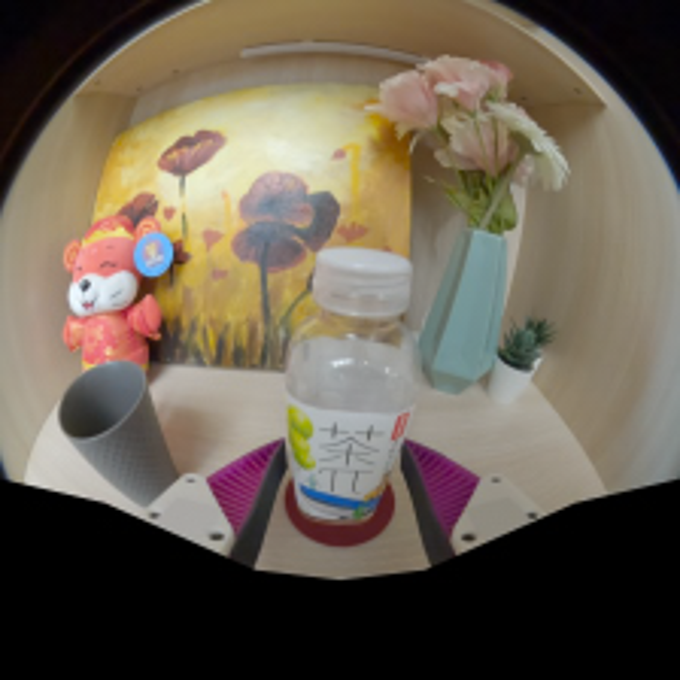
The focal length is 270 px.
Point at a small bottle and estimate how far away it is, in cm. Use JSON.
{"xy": [353, 368], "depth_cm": 10.2}
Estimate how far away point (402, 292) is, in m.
0.098
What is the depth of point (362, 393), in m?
0.103
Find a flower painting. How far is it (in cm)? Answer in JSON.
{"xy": [247, 186], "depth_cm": 26.3}
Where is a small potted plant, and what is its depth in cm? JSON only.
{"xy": [520, 356], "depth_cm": 27.6}
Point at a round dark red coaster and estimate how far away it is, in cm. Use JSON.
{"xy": [329, 535], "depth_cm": 15.8}
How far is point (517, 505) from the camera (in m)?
0.065
